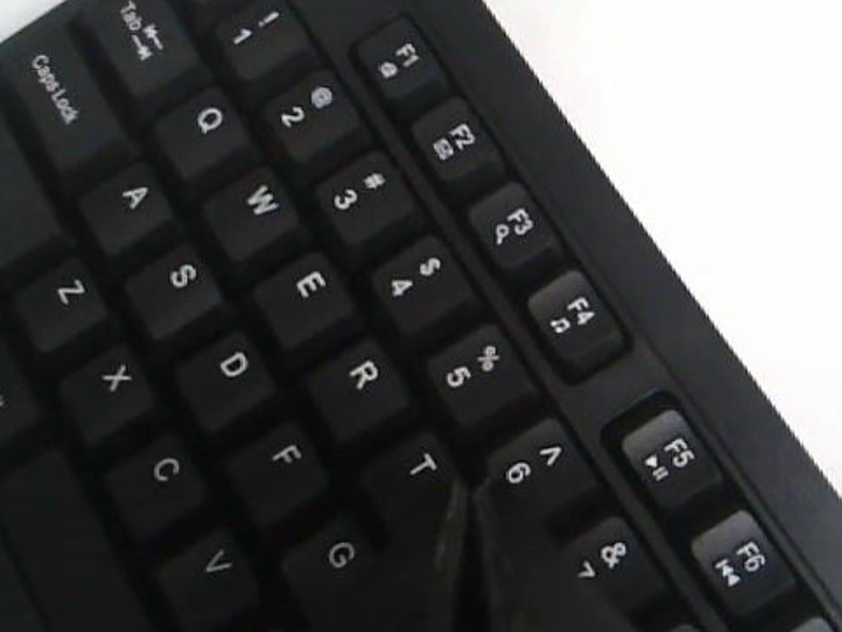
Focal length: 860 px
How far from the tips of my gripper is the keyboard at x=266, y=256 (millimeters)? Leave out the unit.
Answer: 70
